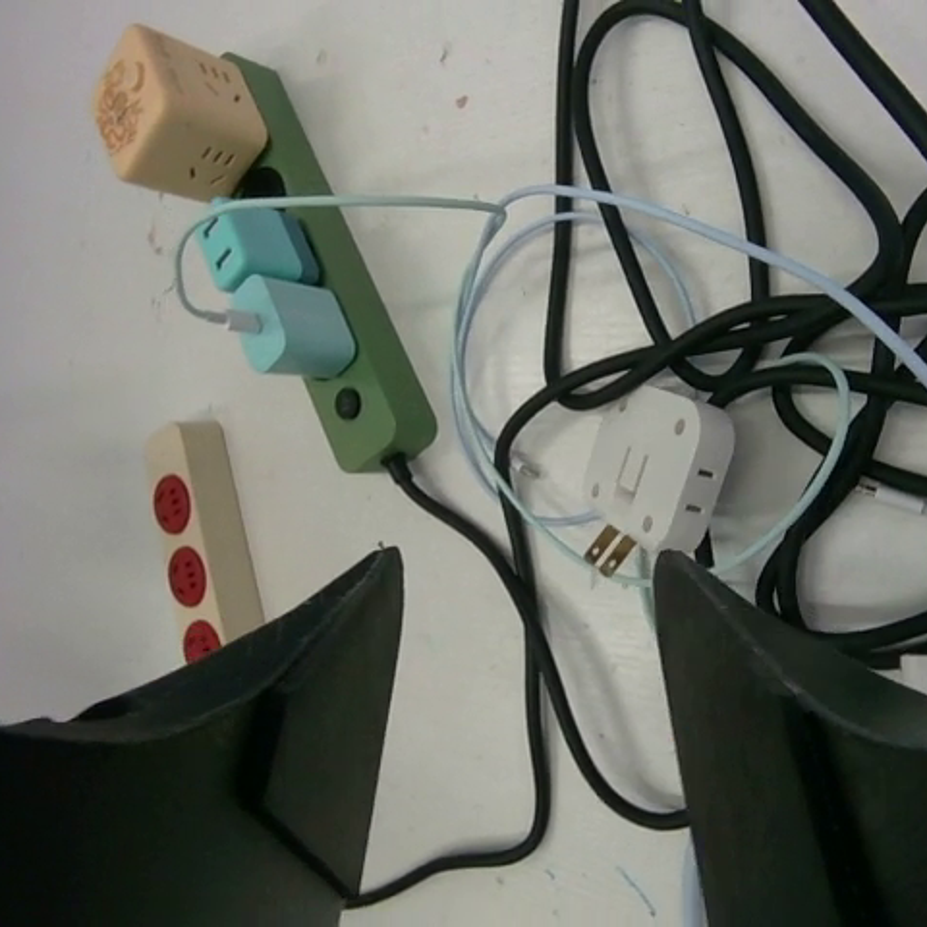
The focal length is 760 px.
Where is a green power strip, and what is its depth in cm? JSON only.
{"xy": [375, 414], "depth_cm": 35.7}
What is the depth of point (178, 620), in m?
0.453
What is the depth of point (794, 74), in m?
0.272
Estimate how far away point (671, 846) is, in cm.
31.5
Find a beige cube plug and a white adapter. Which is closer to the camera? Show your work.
Beige cube plug: pixel (182, 130), depth ~ 35.2 cm
White adapter: pixel (663, 449), depth ~ 26.9 cm
Depths: 26.9 < 35.2
Answer: white adapter
